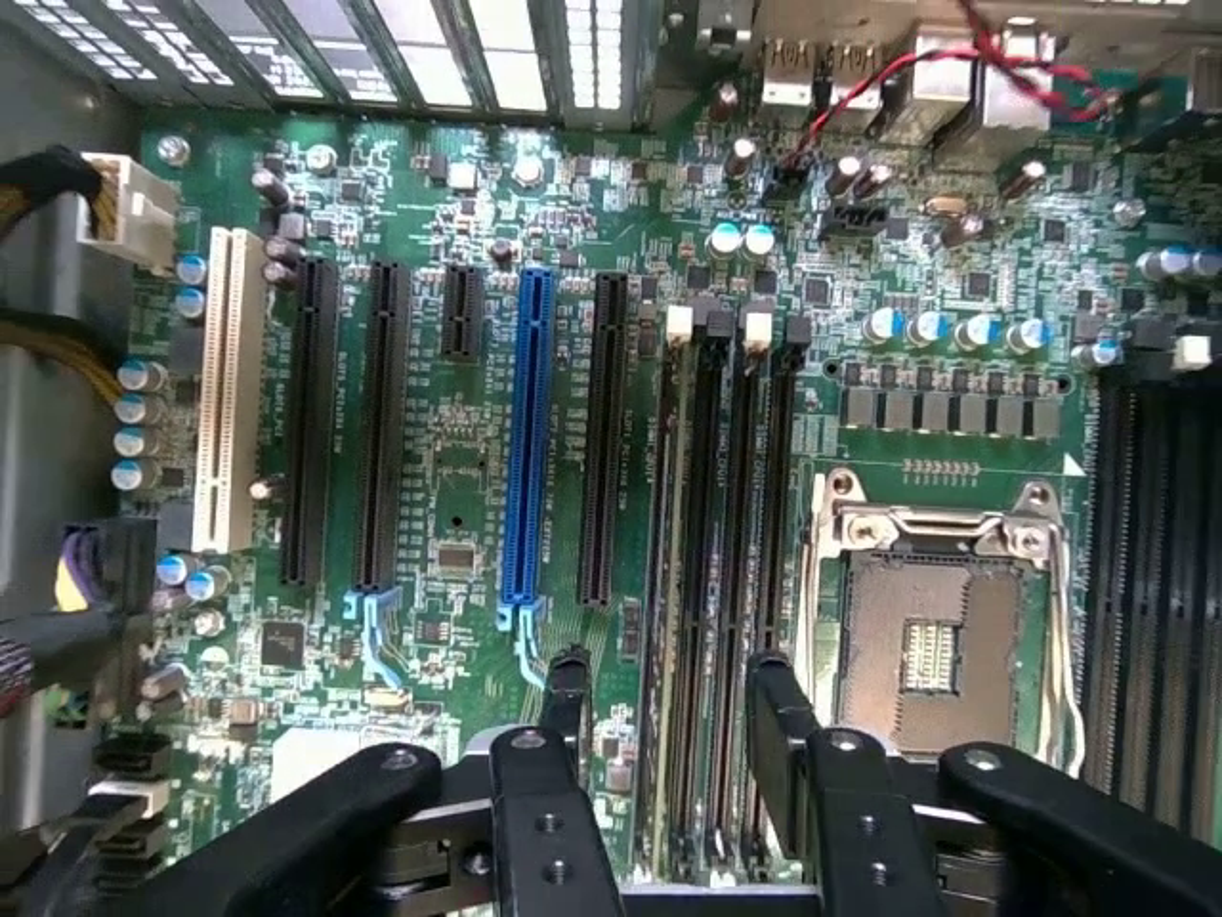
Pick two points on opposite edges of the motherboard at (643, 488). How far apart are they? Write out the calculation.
Actual size ≈ 26.8 cm
Edge pixels: (118, 464), (1087, 509)
Size in the image = √((1087 − 118)² + (509 − 464)²) = 970 px
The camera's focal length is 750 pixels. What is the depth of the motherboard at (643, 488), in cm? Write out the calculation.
Depth = focal length × actual size / size in the image = 750 × 26.8 / 970 = 20.7 cm
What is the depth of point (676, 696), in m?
0.209
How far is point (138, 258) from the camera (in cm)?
20.0
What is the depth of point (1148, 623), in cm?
20.9
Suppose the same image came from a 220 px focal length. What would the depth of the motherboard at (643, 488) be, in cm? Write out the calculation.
Depth = focal length × actual size / size in the image = 220 × 26.8 / 970 = 6.1 cm
